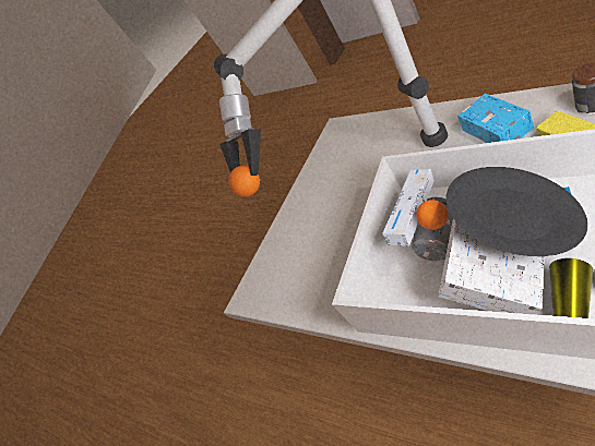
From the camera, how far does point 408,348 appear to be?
83.6cm

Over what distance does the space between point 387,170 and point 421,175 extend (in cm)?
10.6

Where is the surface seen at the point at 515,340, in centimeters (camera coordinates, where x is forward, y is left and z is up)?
(69.7, -36.2, -19.5)

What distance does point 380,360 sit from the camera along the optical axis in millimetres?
1553

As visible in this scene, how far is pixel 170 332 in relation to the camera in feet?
7.428

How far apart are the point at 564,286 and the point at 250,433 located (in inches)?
52.47

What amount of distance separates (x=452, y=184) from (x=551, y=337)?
316 millimetres

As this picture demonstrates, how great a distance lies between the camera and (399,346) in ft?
2.788

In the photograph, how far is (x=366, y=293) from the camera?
934 mm

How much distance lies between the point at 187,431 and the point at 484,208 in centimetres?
156.0

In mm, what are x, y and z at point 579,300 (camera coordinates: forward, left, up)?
(661, -450, -124)

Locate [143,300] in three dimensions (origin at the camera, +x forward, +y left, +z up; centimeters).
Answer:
(256.2, 85.4, -43.1)

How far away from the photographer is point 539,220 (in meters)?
0.749

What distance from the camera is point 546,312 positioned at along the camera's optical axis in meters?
0.732

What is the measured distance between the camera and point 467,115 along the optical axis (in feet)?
3.505

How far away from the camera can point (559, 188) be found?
0.788 metres
